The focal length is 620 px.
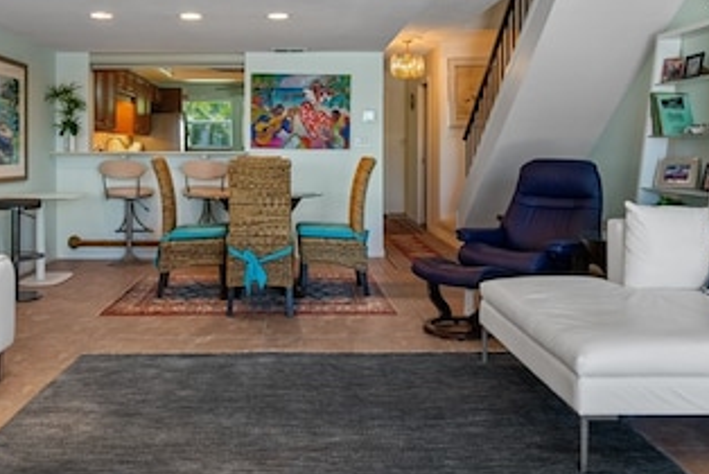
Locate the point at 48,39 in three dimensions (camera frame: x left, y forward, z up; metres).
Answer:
(3.07, 5.72, 1.98)

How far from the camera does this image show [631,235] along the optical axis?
3256 millimetres

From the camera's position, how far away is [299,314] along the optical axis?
15.0 feet

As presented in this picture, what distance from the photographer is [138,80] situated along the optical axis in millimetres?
9358

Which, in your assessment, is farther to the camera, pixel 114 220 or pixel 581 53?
pixel 114 220

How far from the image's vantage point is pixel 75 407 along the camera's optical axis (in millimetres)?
2815

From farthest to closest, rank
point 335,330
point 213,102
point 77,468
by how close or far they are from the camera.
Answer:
point 213,102 > point 335,330 > point 77,468

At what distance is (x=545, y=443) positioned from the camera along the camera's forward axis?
2.67 m

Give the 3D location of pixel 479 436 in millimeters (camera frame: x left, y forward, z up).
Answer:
(-493, 2699, -784)

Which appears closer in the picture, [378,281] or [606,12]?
[606,12]

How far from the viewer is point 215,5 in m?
4.42

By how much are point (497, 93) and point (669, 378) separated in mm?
3766

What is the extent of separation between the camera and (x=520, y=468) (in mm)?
2459

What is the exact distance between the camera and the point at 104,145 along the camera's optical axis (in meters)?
7.37

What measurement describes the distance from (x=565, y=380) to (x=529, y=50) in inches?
119

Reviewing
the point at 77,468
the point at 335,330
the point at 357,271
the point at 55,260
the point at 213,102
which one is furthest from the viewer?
the point at 213,102

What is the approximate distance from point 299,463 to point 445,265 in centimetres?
198

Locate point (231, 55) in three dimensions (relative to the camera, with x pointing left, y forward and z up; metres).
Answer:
(1.44, 6.84, 2.13)

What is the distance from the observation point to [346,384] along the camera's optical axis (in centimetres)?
321

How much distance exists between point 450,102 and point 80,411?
6040mm

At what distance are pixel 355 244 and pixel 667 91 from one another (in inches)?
96.1

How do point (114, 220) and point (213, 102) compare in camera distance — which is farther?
point (213, 102)

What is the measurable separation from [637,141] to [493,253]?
183 cm
